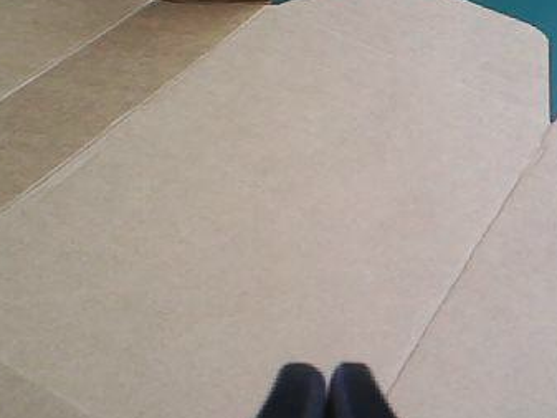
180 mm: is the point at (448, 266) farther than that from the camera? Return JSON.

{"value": true}

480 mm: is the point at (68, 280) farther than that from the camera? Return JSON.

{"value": false}

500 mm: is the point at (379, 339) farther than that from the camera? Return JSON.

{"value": false}

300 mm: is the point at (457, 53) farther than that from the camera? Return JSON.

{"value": true}

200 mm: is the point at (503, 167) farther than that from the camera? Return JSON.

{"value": true}

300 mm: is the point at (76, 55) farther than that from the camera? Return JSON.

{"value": true}

